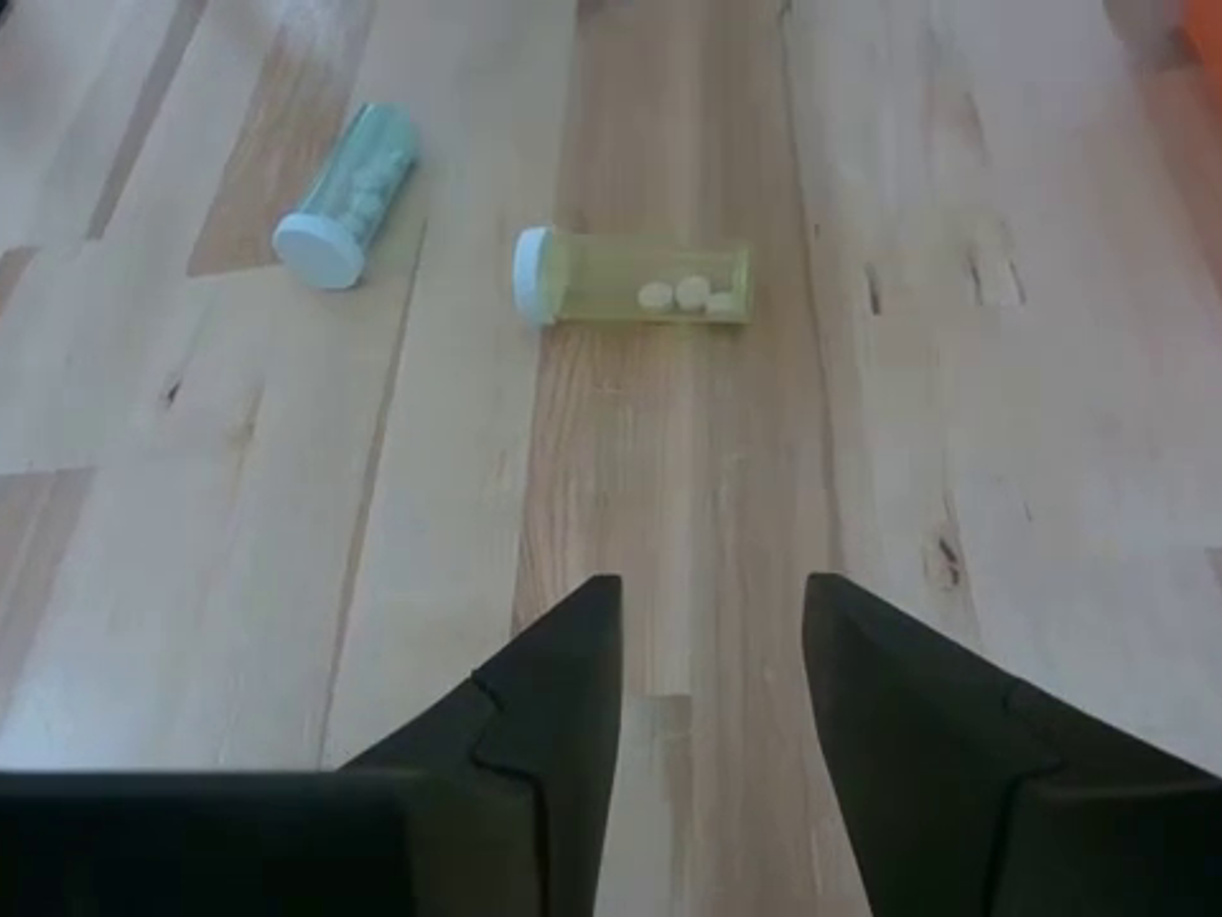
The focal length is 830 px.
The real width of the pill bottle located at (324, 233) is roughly 0.024 m.
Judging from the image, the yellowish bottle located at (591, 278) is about 0.065 m long.
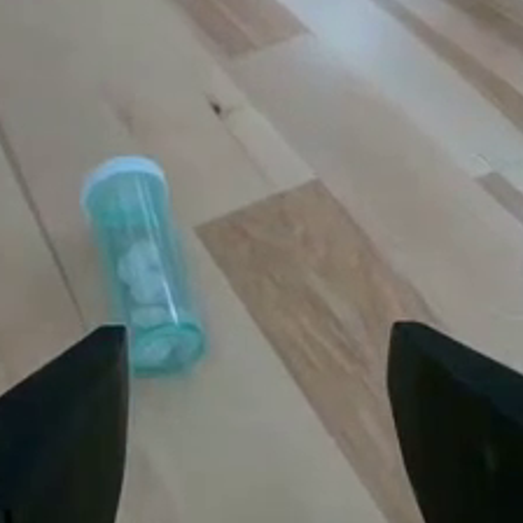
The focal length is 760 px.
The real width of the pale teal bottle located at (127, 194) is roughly 0.025 m.
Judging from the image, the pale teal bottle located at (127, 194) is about 0.065 m long.
